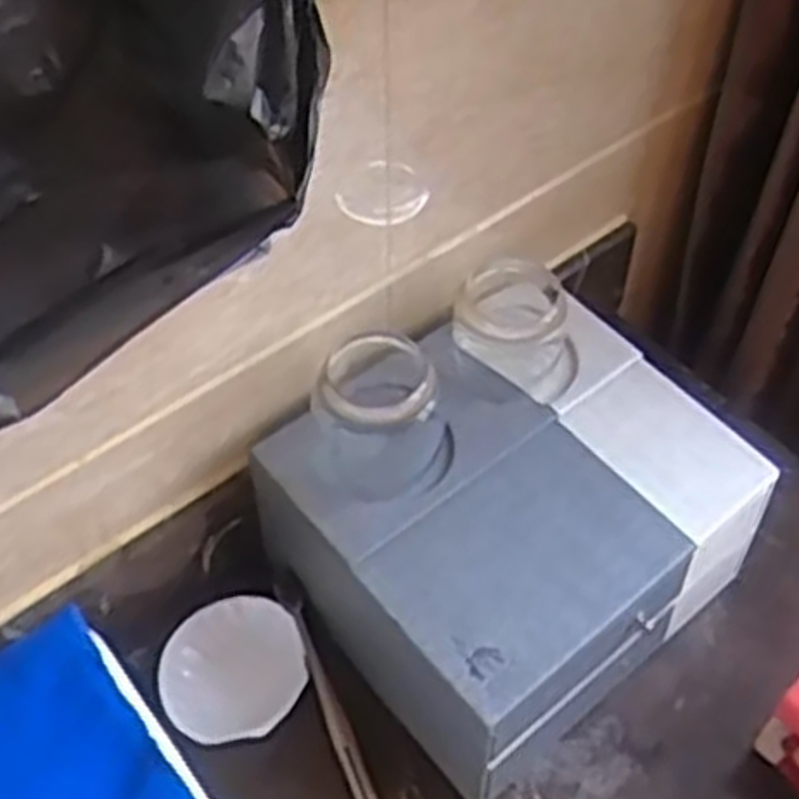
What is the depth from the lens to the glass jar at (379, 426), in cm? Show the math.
Edges: (379, 332), (379, 499)
Real span across the view ≈ 10.1 cm
Span in the image = 499 - 332 = 167 px
Focal length ≈ 1140 px
Depth = focal length × real span / span in the image = 1140 × 10.1 / 167 = 68.9 cm
